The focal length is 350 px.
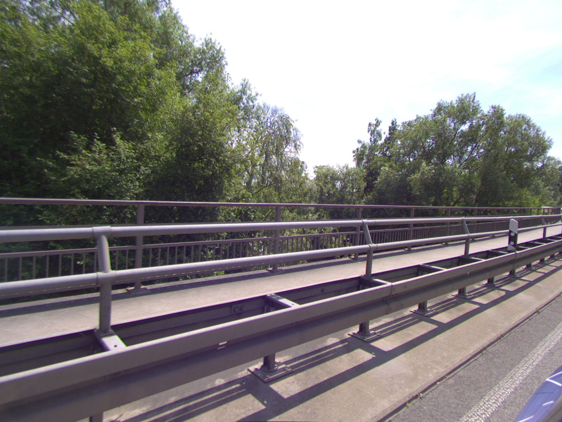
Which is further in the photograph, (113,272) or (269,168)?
(269,168)

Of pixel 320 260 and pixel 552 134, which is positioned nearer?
pixel 320 260

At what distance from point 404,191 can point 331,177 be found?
866 centimetres

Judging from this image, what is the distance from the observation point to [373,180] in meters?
46.2

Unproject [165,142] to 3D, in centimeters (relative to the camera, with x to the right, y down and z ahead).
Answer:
(-320, -183, 963)

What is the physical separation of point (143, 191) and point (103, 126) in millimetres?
2495

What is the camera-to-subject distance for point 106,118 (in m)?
9.88

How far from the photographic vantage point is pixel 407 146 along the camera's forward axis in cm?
3609

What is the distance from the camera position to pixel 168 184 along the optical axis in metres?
10.1

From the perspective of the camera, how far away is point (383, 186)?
127 feet

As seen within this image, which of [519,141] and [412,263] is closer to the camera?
[412,263]

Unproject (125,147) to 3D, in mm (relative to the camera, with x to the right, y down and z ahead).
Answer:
(-3923, -1528, 8729)

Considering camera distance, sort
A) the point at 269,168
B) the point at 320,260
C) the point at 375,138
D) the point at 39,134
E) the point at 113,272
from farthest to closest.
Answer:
the point at 375,138, the point at 269,168, the point at 39,134, the point at 113,272, the point at 320,260

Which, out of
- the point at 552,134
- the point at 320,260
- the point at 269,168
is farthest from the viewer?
the point at 552,134

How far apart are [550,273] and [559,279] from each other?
539mm

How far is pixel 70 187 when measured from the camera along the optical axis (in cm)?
847

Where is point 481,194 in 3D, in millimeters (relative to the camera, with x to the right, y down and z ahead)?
(20328, -1640, 35683)

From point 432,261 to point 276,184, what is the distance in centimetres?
764

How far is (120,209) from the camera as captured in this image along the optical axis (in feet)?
30.0

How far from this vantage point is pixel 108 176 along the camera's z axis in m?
8.42

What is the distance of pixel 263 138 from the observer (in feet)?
45.6

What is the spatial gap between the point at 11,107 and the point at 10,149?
139cm

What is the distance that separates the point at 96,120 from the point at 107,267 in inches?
167
